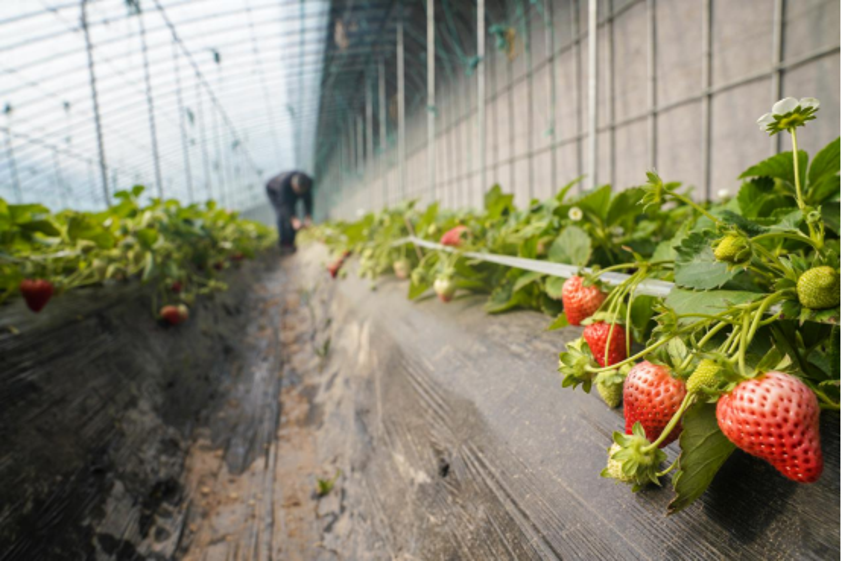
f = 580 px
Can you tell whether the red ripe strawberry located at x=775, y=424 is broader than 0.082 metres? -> No
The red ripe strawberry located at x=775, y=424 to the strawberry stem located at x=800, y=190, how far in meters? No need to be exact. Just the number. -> 0.14
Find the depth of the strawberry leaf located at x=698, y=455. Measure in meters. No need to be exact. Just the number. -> 0.24
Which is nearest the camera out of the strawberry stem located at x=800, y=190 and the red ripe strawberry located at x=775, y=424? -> red ripe strawberry
